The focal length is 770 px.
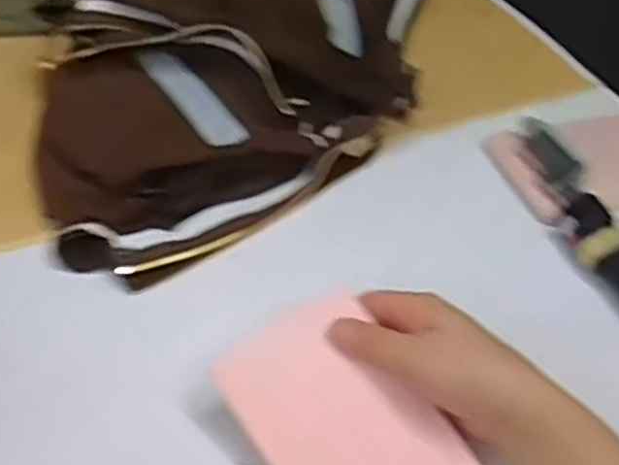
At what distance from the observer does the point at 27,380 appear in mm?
496

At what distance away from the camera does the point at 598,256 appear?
57.5cm

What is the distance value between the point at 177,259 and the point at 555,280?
291mm

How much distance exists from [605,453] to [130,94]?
0.46 m

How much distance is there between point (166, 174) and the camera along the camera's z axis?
2.001 feet

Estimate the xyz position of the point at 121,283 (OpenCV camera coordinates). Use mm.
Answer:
(-135, 37, 557)

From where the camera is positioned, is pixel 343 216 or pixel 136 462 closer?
pixel 136 462

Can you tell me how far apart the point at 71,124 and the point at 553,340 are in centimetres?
42.3

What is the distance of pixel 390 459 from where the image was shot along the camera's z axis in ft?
1.49

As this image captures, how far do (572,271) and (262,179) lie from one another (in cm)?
25.5

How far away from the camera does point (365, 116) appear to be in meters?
0.67

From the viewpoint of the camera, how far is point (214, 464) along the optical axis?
483 mm

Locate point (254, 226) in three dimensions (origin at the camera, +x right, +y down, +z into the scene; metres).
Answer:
(-0.043, -0.004, 0.605)

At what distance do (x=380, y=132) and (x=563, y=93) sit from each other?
236 mm

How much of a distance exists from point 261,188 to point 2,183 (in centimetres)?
38.0

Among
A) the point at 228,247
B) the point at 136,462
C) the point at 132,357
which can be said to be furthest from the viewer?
the point at 228,247

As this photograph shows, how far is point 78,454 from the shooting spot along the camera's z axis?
1.542 ft

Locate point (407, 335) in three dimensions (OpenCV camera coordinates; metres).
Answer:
(0.058, 0.061, 0.453)

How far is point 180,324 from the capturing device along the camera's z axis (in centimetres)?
54.7

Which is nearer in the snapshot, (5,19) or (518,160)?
(518,160)

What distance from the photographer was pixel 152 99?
654 millimetres

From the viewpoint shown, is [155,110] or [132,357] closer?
[132,357]

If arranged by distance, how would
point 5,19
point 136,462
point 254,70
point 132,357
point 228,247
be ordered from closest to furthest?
1. point 136,462
2. point 132,357
3. point 228,247
4. point 254,70
5. point 5,19
